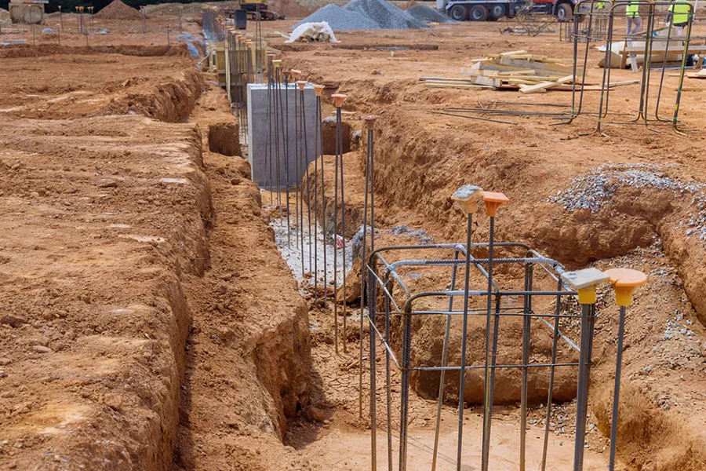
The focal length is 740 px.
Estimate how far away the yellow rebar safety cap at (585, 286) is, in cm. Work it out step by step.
Edges: (561, 277), (608, 277)
Physical span ≈ 16.4 cm
Span in the image = 608 − 561 = 47 px
Depth = focal length × physical span ÷ span in the image = 740 × 16.4 ÷ 47 = 258.2 cm
